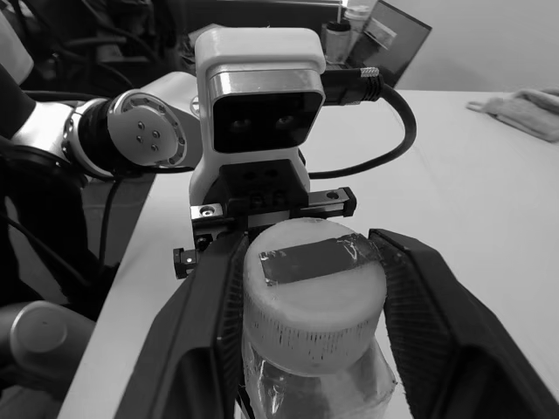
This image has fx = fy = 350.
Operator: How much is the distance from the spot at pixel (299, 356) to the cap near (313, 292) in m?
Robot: 0.016 meters
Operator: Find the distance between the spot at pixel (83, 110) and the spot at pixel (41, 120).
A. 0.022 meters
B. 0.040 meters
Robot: B. 0.040 meters
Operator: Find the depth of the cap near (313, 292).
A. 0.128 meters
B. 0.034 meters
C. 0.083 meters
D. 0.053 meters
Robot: C. 0.083 meters
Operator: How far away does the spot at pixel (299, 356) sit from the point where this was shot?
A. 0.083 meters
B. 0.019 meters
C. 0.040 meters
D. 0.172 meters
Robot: A. 0.083 meters
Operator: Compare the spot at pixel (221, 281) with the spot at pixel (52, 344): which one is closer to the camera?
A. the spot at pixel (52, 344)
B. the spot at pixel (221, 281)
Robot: B. the spot at pixel (221, 281)
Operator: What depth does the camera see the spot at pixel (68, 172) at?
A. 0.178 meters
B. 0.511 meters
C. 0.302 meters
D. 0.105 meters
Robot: C. 0.302 meters
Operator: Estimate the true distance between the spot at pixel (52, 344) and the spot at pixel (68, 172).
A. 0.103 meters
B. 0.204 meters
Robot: B. 0.204 meters
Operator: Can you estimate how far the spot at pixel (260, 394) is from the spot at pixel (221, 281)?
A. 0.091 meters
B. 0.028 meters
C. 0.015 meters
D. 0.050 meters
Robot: D. 0.050 meters
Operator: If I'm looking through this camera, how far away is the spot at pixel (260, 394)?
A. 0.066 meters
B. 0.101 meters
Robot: B. 0.101 meters
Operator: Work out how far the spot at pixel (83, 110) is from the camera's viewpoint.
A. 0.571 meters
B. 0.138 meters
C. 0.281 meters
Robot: C. 0.281 meters
